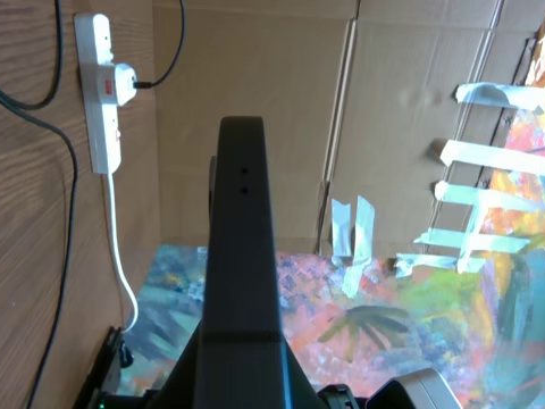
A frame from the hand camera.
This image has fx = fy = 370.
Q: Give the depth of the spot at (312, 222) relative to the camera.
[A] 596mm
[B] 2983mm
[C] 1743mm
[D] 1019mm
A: D
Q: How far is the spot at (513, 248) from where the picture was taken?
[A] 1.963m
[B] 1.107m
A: B
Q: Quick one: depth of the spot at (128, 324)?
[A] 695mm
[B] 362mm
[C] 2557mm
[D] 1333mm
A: A
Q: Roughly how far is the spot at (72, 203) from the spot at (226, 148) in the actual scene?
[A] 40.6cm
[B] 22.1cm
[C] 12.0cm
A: A
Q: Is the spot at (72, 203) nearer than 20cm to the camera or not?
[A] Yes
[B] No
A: B
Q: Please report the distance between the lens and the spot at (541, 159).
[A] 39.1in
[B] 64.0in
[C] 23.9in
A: A
